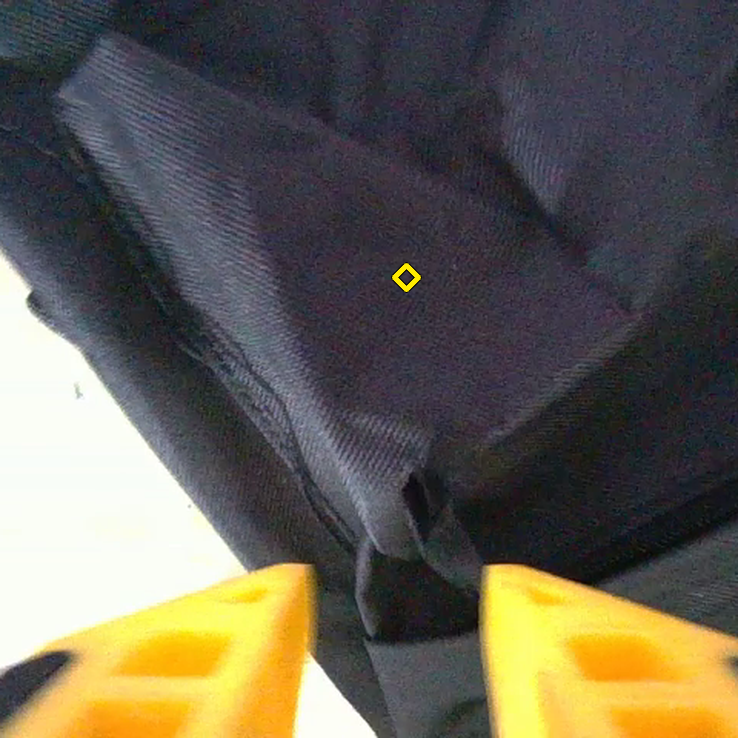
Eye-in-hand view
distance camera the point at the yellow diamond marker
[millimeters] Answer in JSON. {"value_mm": 117}
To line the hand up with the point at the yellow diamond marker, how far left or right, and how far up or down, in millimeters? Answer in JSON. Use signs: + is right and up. {"right_mm": 1, "up_mm": 31}
